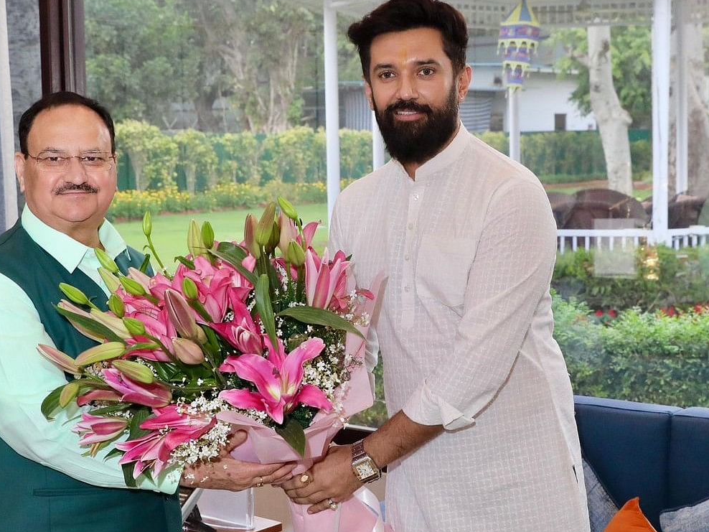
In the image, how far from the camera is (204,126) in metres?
3.96

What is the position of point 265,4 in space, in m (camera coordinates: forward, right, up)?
(3.80, -0.30, 0.88)

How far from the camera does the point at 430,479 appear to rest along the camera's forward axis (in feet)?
5.98

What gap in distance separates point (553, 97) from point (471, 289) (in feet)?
5.85

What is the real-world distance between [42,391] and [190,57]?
8.21 feet

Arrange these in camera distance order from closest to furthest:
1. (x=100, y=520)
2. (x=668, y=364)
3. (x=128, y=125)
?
(x=100, y=520) → (x=668, y=364) → (x=128, y=125)

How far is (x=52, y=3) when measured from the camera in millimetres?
4092

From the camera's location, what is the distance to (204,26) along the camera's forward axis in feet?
12.9

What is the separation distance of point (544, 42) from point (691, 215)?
667 mm

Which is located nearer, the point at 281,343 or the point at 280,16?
the point at 281,343

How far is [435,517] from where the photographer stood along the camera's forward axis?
1809 millimetres

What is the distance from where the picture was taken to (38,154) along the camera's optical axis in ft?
5.99

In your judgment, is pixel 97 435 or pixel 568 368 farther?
pixel 568 368

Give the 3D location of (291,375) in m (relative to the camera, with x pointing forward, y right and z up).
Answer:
(1.43, -0.08, -0.14)

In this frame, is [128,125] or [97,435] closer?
[97,435]

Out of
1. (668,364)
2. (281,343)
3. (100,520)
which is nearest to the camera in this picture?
(281,343)

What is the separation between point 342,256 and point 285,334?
16cm

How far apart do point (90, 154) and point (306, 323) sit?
54cm

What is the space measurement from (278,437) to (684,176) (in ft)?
6.99

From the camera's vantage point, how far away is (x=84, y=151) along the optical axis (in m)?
1.82

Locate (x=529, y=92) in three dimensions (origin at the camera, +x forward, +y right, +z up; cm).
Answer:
(343, 53, 52)

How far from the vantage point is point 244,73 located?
3.87m

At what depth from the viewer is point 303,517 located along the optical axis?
1788 mm
